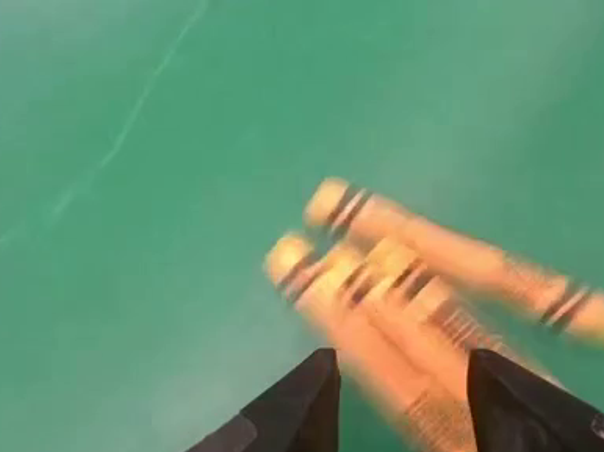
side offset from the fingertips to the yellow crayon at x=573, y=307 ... right: 5.0 cm
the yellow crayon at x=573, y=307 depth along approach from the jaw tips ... 3.5 cm
